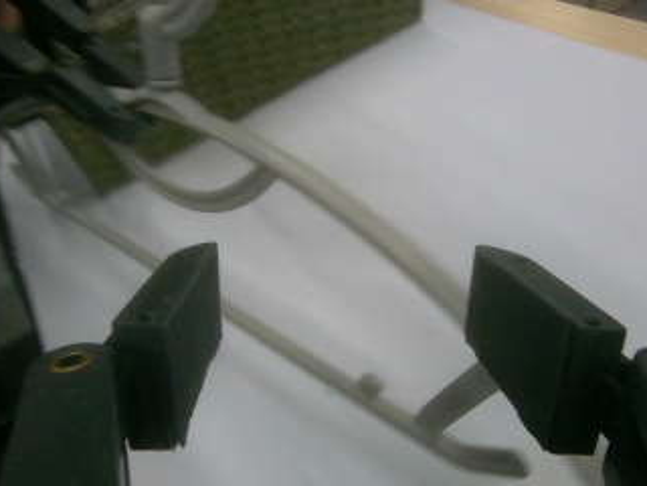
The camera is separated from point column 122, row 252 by 33 cm.
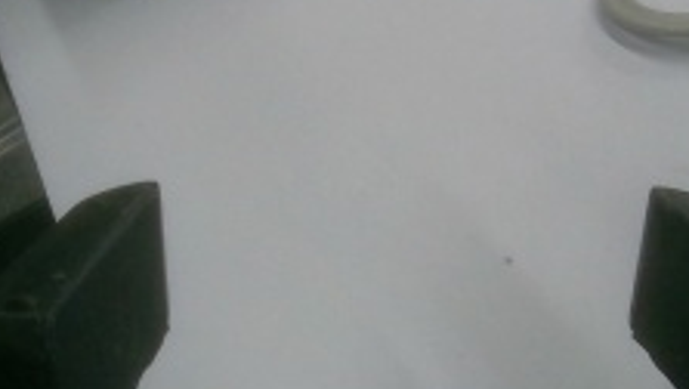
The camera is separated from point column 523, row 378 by 19 cm.
